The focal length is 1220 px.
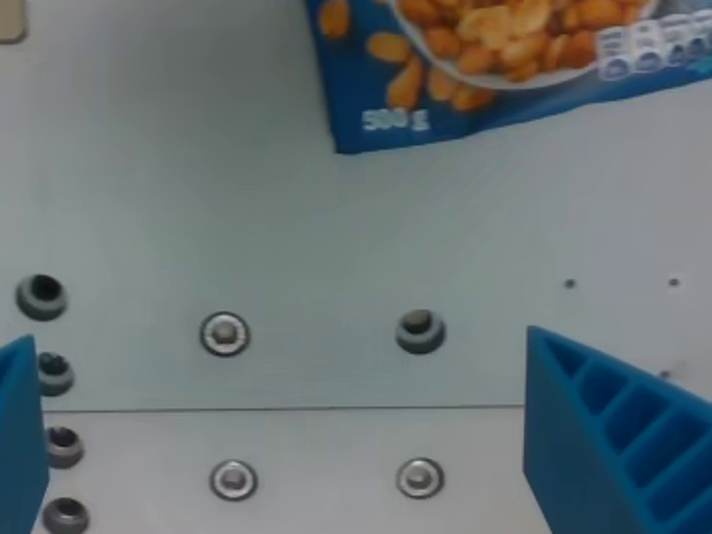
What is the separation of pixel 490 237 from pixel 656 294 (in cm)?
6.3

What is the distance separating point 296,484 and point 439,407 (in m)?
0.061

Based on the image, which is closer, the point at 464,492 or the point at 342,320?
the point at 342,320

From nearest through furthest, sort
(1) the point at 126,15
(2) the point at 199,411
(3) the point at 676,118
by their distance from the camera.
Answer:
(1) the point at 126,15, (3) the point at 676,118, (2) the point at 199,411

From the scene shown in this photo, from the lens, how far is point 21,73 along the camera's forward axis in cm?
39.4

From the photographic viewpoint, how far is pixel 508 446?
1.496 feet

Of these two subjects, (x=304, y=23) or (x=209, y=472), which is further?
(x=209, y=472)

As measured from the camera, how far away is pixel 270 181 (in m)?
0.412

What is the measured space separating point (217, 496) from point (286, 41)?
173 mm

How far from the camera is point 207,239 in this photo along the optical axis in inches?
16.47

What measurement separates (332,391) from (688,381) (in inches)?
5.04

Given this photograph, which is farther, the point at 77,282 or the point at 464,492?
the point at 464,492

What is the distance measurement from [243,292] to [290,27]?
0.308 ft

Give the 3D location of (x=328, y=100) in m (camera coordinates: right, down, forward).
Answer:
(-0.009, -0.053, 0.389)

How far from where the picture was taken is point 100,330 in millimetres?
428

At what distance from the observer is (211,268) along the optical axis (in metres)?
0.422

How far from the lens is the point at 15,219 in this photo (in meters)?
0.411

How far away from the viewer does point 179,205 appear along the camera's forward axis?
413mm

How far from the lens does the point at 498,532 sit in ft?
1.538

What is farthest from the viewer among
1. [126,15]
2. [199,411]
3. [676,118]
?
[199,411]

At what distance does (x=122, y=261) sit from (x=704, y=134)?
0.201m

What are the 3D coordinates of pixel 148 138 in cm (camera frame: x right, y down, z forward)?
(-6.9, -4.3, 40.4)

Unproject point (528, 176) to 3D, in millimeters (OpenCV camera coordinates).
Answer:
(58, -30, 418)
